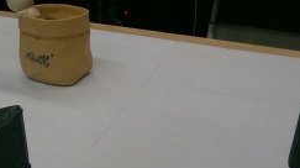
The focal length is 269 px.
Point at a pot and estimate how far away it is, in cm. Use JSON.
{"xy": [55, 43], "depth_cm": 28.2}
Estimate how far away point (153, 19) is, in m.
1.843
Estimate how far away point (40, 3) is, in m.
1.490
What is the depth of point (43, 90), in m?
0.302
